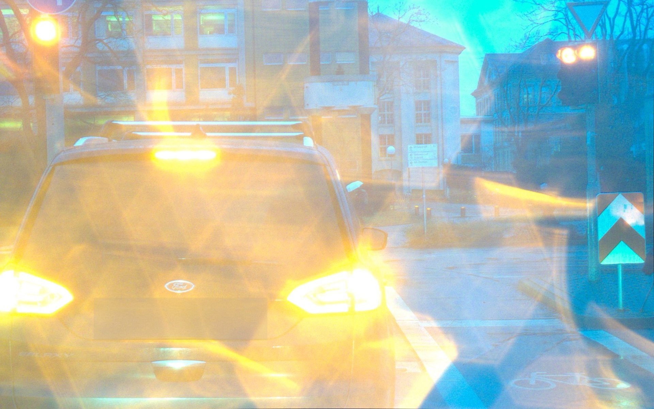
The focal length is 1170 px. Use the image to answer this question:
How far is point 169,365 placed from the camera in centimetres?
470

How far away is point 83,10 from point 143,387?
8.65 metres

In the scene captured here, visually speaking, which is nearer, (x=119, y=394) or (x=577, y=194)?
(x=119, y=394)

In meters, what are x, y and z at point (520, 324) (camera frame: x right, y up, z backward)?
(2.11, -1.33, -12.59)

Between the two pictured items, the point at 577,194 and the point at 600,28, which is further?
the point at 600,28

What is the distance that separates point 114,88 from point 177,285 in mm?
8408

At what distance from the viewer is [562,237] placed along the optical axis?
41.2ft

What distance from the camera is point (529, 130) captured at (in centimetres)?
1262

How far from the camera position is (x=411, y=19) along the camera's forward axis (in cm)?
1575

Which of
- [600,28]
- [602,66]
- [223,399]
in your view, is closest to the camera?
[223,399]

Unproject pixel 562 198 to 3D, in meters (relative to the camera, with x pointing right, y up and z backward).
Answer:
(2.56, 0.02, -12.58)

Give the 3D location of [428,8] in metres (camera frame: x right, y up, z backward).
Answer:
(1.40, 2.59, -15.83)

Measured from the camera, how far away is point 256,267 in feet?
15.7

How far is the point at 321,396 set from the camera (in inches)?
183

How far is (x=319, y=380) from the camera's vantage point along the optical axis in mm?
4743

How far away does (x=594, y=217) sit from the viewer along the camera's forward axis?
12.5 m

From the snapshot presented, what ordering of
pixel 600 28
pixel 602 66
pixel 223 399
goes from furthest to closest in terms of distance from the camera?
1. pixel 600 28
2. pixel 602 66
3. pixel 223 399

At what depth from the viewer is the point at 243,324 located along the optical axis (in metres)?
4.69

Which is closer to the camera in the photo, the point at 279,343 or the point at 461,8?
the point at 279,343

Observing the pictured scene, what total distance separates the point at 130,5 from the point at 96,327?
8557 millimetres

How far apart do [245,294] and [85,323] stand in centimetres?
65

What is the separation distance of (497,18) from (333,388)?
1156 cm

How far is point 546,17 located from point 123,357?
11859 millimetres
